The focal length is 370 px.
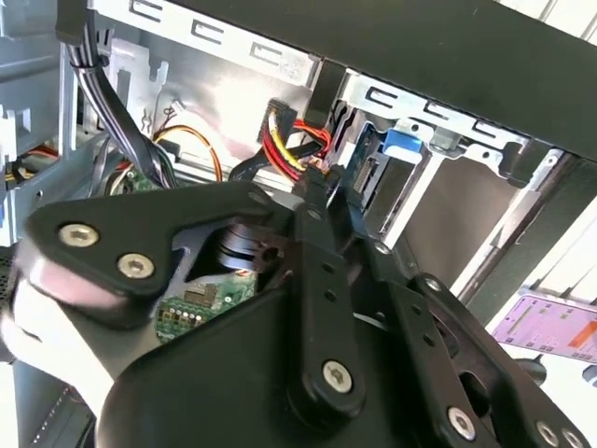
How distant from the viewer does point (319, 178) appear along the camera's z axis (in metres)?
0.148

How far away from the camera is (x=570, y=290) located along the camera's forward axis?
0.407m

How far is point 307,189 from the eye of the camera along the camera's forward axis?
0.135 metres

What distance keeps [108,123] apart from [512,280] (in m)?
0.221

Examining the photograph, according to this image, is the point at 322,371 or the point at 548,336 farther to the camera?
the point at 548,336

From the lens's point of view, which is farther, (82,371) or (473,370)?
(473,370)

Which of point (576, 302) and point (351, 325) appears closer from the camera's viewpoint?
point (351, 325)

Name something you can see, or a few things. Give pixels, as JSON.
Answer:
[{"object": "red-yellow wire", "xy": [281, 147]}]

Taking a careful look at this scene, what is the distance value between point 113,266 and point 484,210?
0.205 metres

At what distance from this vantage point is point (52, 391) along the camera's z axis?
0.338m

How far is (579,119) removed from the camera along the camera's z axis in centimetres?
14.2

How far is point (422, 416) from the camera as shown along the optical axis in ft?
0.221

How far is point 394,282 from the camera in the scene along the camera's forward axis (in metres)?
0.102

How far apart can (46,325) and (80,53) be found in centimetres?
14.4

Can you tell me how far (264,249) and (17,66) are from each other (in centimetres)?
22.0

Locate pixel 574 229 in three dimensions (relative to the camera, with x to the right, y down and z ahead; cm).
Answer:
(27.8, 0.7, 36.6)

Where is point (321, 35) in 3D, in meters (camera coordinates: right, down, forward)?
(0.009, -0.066, 0.130)

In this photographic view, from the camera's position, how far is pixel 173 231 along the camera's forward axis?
0.084 m
